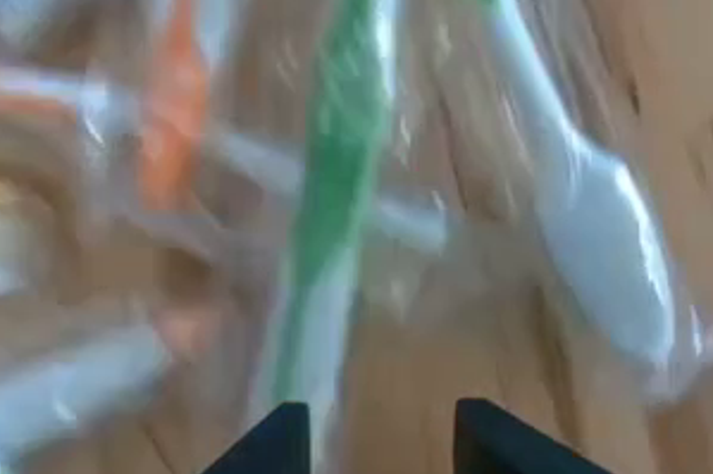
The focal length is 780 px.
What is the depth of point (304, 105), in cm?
13.4
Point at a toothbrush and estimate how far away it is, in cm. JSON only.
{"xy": [356, 65], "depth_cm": 13.2}
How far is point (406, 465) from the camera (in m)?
0.128
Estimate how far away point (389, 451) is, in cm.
12.9
